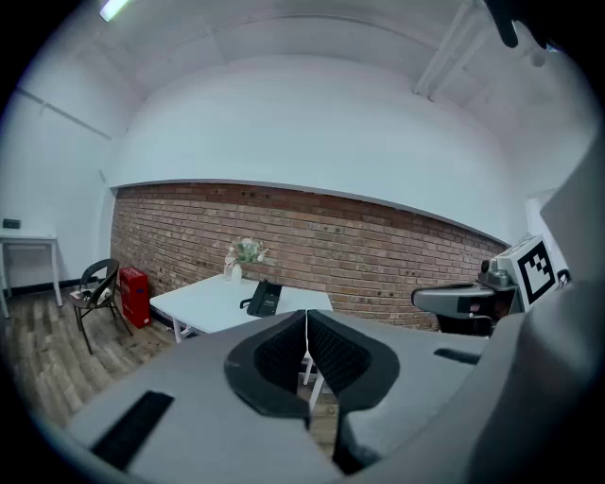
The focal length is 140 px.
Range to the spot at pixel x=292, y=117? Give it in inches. The camera sees the spot at pixel x=292, y=117 at a depth of 34 inches.
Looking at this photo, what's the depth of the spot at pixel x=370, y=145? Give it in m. The camera is separated from the spot at pixel x=370, y=145 by 0.85 meters.
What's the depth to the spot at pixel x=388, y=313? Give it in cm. Measured from the camera, the spot at pixel x=388, y=313 is 97 centimeters away.
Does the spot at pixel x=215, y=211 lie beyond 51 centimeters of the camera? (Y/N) Y.
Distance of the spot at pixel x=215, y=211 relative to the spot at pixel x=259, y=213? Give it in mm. The distance of the spot at pixel x=259, y=213 from the spot at pixel x=215, y=211 is about 386 millimeters.
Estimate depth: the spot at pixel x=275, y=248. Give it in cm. The distance from the camera to the spot at pixel x=275, y=248 is 100 centimeters.
